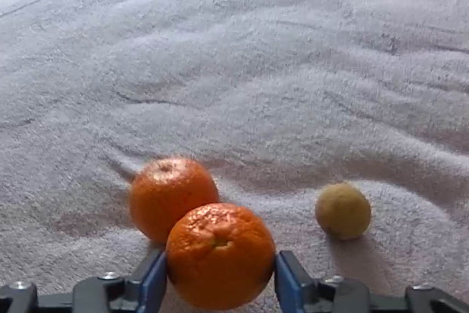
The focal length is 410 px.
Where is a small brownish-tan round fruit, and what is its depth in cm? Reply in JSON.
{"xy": [343, 211], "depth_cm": 18.7}
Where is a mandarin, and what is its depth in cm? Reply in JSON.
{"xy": [220, 255], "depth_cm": 12.3}
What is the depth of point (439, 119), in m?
0.245
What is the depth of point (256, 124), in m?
0.265
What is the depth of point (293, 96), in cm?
27.9
